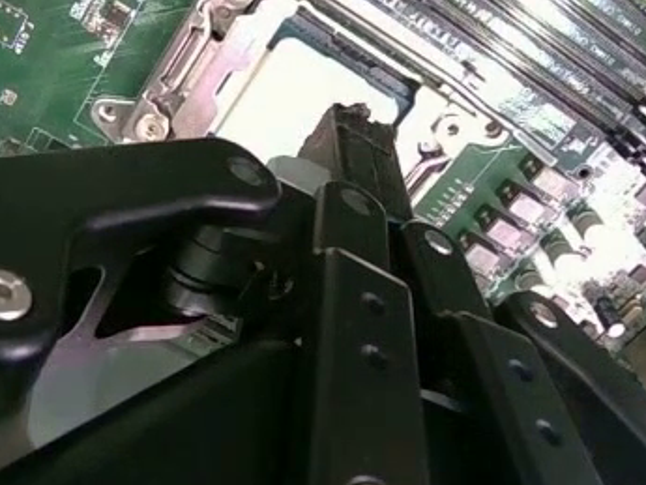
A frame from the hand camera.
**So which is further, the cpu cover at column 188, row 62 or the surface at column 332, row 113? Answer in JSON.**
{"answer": "cpu cover at column 188, row 62"}

